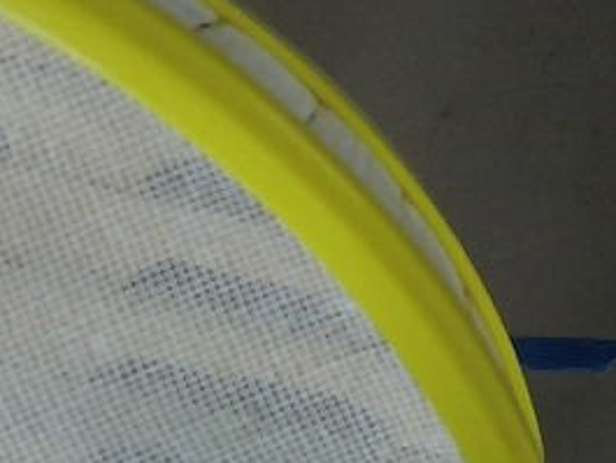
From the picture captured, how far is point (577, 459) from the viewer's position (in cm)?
30.3

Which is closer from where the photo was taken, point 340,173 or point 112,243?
point 340,173

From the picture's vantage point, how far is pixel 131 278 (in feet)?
0.502

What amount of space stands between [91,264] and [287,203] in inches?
1.75

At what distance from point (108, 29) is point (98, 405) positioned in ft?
0.204

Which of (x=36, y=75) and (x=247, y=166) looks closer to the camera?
(x=247, y=166)

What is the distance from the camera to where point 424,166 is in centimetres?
28.8

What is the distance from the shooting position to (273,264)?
147 mm

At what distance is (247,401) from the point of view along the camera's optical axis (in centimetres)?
15.4

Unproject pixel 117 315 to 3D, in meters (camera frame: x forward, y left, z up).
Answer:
(0.155, 0.026, -0.012)

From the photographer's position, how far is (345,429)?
0.151 metres

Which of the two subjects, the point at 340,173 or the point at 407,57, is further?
the point at 407,57

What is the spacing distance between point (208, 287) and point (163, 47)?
4.3 centimetres

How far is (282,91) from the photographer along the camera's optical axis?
12.6cm

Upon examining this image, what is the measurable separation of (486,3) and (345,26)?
0.121 ft

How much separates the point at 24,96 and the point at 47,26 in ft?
0.107

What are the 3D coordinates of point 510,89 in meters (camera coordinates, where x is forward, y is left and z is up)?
(0.283, -0.053, 0.037)

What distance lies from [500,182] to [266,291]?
0.152m

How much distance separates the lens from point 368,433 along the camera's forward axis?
5.93 inches

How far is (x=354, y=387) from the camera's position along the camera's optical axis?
14.9 centimetres

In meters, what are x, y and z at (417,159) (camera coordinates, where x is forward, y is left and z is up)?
(0.288, -0.029, 0.019)

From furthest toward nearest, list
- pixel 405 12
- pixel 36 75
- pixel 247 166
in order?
pixel 405 12, pixel 36 75, pixel 247 166

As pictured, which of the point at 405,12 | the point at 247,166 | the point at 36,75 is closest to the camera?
the point at 247,166
